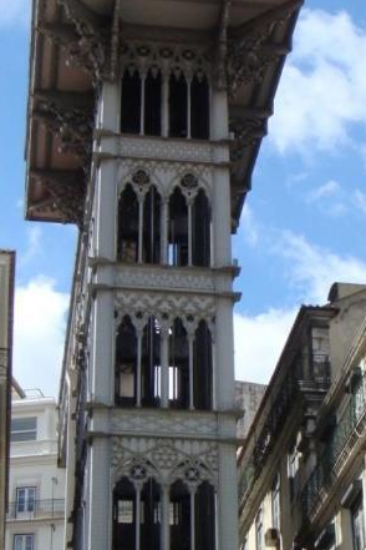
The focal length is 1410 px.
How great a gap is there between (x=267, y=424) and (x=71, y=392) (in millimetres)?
6647

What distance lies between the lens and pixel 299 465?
39757 millimetres

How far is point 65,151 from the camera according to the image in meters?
46.4

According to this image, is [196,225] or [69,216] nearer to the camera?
[196,225]

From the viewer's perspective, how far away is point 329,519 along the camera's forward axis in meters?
36.1

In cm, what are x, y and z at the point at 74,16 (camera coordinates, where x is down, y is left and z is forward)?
(-747, 315, 4181)

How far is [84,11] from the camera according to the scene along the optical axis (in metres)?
42.2

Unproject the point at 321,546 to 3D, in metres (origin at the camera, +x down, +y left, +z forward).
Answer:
(7.19, -3.67, 36.82)

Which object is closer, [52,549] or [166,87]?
[166,87]

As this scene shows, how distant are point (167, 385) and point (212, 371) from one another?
4.15 feet

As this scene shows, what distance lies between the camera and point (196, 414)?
36.6 meters

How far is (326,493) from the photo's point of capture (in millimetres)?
35803

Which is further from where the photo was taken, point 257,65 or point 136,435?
point 257,65

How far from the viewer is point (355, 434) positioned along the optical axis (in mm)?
33021

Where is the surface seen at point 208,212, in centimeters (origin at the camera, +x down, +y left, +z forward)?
(-175, -73, 4005)

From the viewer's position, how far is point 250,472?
46.9 meters

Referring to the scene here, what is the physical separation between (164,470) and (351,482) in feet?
16.1

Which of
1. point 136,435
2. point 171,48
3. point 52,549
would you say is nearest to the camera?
point 136,435

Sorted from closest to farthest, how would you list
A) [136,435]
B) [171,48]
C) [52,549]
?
[136,435] → [171,48] → [52,549]

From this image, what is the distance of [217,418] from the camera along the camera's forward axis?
36525 millimetres

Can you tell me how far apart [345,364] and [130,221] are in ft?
26.8

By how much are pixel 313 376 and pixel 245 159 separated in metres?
9.55

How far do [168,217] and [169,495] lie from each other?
849 centimetres
